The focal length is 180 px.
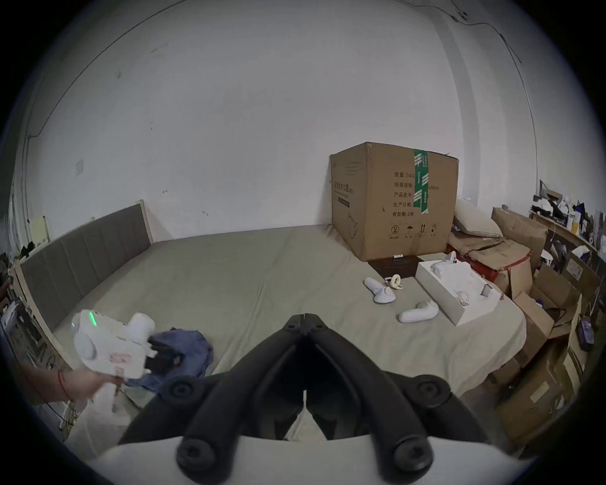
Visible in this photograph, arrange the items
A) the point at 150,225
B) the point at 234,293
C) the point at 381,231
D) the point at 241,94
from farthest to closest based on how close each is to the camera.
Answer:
the point at 150,225, the point at 241,94, the point at 381,231, the point at 234,293

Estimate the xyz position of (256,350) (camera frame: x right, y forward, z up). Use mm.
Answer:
(-22, 73, -51)

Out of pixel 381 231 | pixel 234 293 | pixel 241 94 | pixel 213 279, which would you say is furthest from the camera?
pixel 241 94

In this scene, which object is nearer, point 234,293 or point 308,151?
point 234,293

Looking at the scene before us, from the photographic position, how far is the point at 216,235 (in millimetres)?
1209

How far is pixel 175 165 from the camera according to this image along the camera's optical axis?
103.0 cm

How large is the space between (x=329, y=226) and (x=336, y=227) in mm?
110

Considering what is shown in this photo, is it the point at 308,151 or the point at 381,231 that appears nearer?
the point at 381,231

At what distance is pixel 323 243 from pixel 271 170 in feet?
2.044

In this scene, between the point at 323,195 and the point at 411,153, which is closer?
the point at 411,153

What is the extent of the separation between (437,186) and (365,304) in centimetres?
63.7

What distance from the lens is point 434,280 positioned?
484 mm

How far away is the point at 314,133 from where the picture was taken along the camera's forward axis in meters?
1.074

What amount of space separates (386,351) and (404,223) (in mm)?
554

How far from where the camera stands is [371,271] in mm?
671

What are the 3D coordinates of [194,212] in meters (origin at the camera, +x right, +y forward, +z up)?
(-0.816, 1.182, 0.225)

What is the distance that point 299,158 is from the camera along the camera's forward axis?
1133mm

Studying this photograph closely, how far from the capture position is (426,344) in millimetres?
327

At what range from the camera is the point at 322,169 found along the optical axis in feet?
3.858

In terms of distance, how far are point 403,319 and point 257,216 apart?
1.106m

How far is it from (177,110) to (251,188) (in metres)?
0.889

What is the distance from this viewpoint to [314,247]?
921 mm

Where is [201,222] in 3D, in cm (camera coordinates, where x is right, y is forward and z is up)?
(-76.6, 121.6, 15.5)
